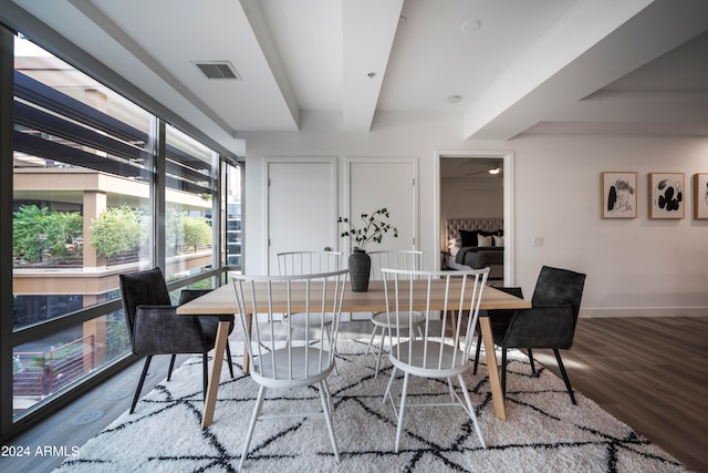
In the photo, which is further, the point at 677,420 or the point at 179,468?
the point at 677,420

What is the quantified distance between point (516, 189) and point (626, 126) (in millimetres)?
1544

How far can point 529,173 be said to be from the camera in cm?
390

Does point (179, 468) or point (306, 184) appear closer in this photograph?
point (179, 468)

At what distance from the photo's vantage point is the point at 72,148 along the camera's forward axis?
2076 millimetres

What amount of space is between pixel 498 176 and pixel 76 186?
25.2 ft

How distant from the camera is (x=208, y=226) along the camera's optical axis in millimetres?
4328

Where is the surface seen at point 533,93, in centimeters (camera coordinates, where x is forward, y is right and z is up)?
(250, 148, 118)

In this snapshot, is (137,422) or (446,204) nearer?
(137,422)

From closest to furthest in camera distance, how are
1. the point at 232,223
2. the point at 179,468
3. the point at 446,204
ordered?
the point at 179,468 → the point at 232,223 → the point at 446,204

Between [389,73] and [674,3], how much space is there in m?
1.92

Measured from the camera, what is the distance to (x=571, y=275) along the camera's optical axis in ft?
6.90

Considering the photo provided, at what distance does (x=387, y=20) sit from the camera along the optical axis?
183 cm

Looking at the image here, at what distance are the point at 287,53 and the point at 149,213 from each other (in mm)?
1983

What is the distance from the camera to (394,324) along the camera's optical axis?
7.39ft

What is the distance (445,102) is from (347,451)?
3507 mm

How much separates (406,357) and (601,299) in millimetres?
3700

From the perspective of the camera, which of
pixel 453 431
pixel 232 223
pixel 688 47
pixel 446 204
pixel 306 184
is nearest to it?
pixel 453 431

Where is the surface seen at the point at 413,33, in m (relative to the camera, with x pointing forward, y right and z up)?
(2.26, 0.44, 1.51)

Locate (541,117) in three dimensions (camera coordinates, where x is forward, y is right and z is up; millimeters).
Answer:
(3061, 1892, 1194)

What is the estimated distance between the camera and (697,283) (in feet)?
13.1

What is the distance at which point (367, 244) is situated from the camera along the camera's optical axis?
12.5ft

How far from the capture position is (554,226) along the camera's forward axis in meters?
3.91
